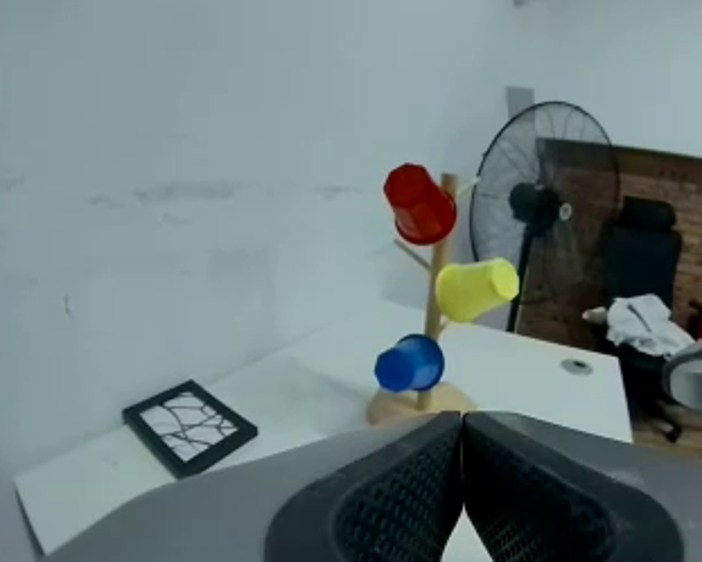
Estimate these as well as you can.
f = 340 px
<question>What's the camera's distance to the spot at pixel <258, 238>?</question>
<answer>Approx. 56.9 cm</answer>
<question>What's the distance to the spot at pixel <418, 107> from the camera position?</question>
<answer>Approx. 85.6 cm</answer>
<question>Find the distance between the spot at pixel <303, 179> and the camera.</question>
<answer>Approx. 61.3 cm</answer>
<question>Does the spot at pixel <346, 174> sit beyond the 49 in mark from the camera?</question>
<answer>Nope</answer>
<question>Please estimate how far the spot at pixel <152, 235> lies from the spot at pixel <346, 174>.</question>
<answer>Approx. 39.9 cm</answer>
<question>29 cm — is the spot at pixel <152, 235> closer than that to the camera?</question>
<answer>Nope</answer>
